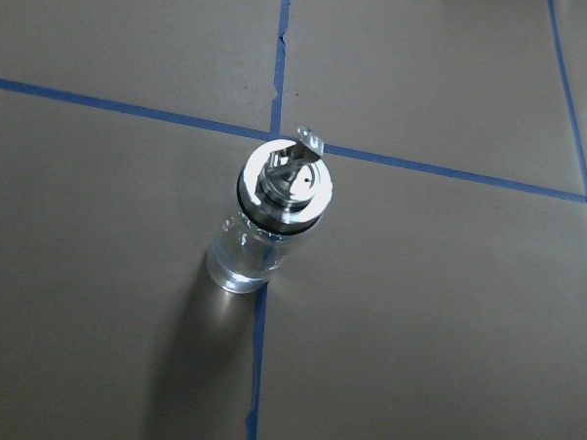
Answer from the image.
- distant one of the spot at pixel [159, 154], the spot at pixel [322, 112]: The spot at pixel [322, 112]
